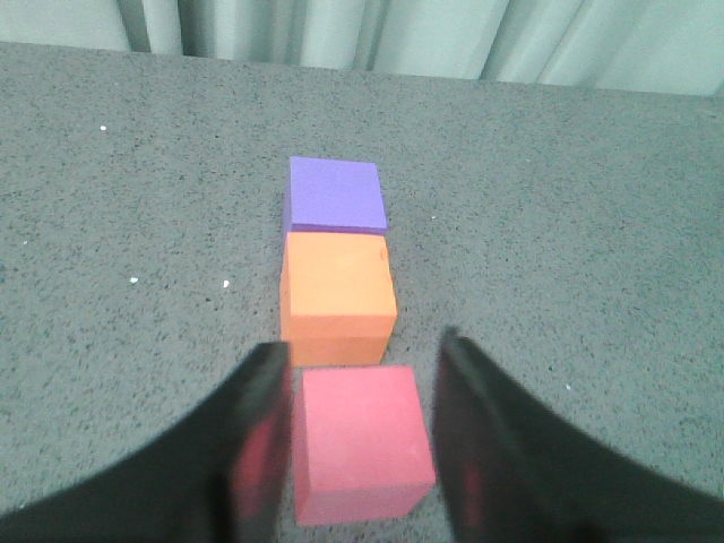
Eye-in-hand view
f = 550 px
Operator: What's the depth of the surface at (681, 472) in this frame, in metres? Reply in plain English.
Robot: Seen from the camera, the surface at (681, 472) lies at a depth of 0.346m.
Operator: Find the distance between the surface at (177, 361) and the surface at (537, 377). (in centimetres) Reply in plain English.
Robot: The surface at (537, 377) lies at a distance from the surface at (177, 361) of about 23.0cm.
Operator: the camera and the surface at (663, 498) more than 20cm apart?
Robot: no
